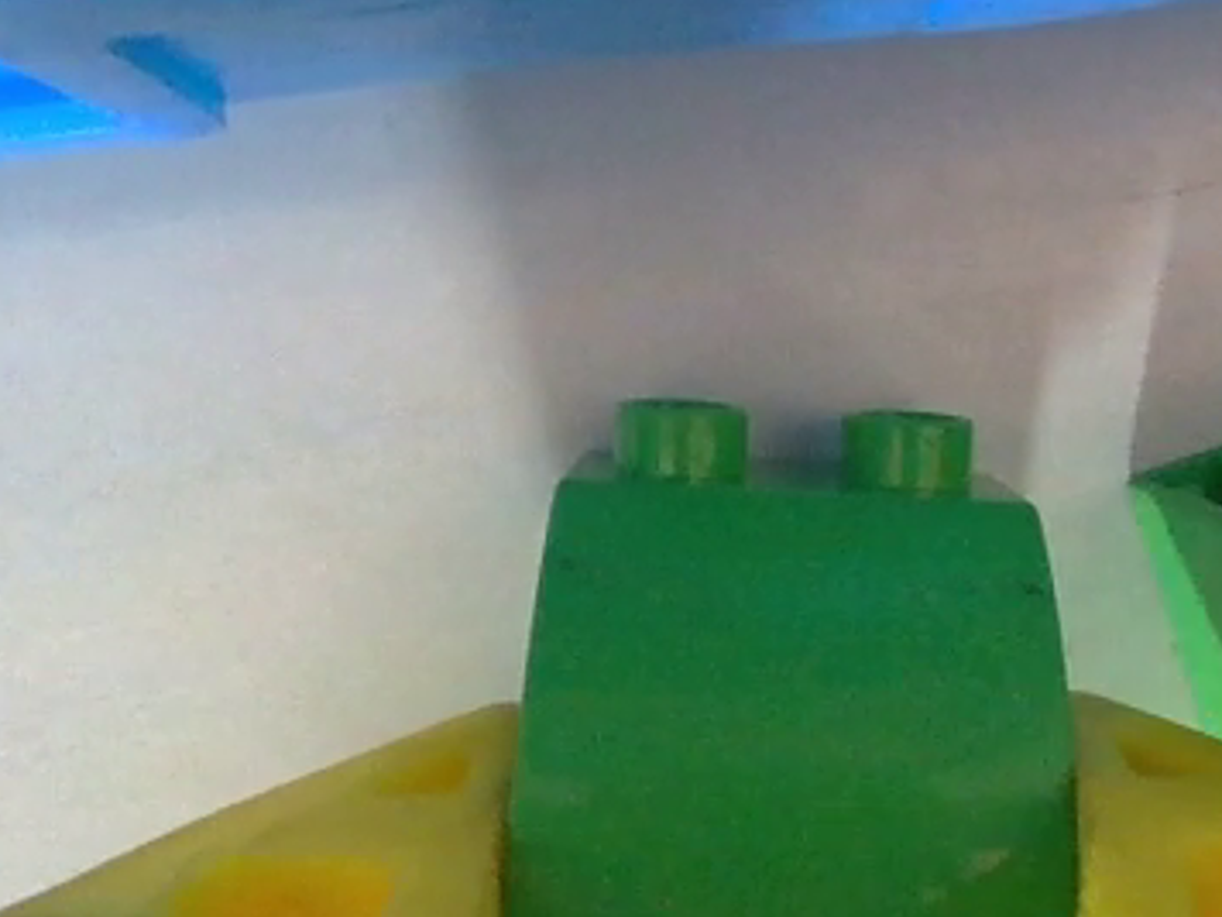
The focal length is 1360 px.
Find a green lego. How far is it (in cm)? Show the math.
Position in the image: (791, 825)
Endpoints: (522, 725), (1068, 744)
Apparent size = sqrt((1068 - 522)^2 + (744 - 725)^2) = 546 px
Physical size: about 3.2 cm
Distance = focal length * physical size / apparent size = 1360 * 3.2 / 546 = 8.0 cm
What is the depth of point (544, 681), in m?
0.079
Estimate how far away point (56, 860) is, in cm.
9.9
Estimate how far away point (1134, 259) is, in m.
0.106
